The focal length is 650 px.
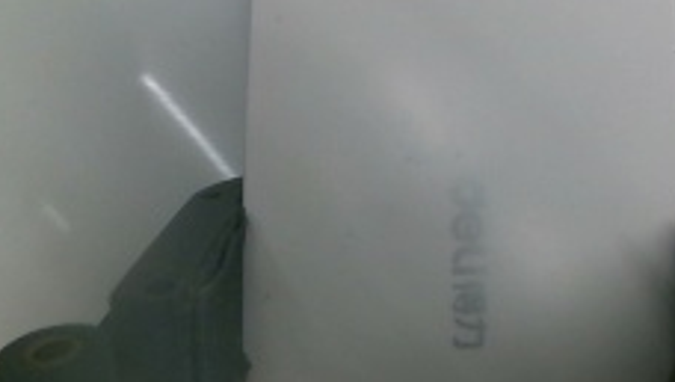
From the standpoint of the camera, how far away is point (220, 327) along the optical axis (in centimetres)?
7.8

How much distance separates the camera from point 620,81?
0.278 ft

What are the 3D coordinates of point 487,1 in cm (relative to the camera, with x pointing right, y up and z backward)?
(2.1, 2.6, -8.7)

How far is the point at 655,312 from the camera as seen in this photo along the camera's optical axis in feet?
0.271

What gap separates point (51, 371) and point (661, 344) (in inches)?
2.86

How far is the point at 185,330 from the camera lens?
0.236 ft

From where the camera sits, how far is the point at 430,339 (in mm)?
84

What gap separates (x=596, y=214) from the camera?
0.083 metres

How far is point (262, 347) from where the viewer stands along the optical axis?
0.087m

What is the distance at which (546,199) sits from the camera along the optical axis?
8.4 centimetres

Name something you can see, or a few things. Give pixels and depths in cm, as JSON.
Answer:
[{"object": "whiteboard eraser", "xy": [466, 182], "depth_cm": 8.5}]

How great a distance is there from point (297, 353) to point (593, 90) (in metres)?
0.053

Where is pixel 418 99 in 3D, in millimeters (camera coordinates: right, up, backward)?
(11, 12, -86)

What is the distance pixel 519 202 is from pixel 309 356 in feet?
0.113
